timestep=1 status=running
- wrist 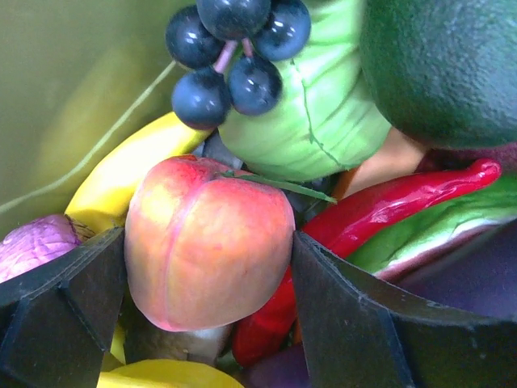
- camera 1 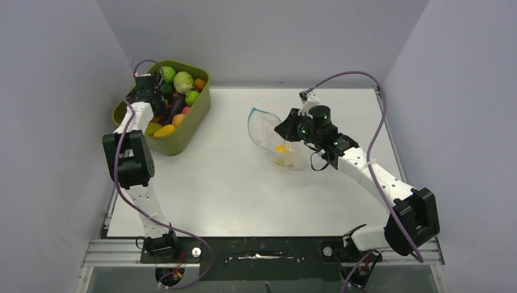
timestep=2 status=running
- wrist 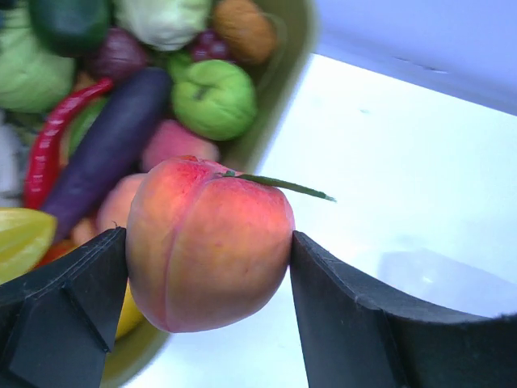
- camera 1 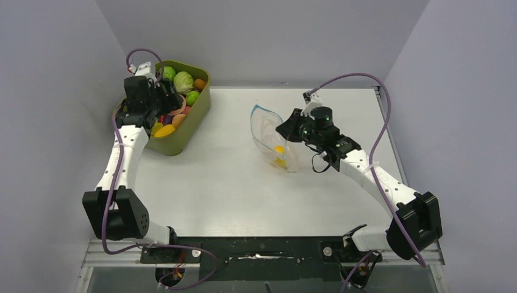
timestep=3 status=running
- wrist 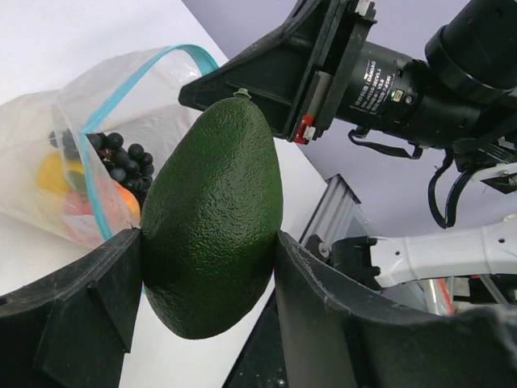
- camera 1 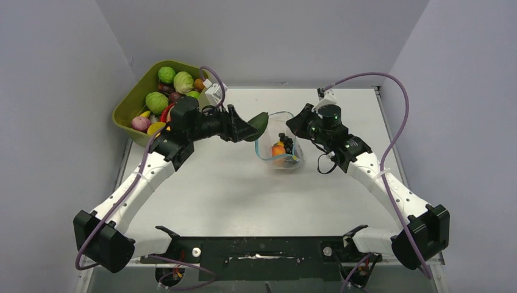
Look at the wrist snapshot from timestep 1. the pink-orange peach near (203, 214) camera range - 0.120 m.
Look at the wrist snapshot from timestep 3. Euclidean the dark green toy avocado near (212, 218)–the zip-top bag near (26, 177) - 0.360 m.
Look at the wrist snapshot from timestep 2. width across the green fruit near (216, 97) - 0.069 m.
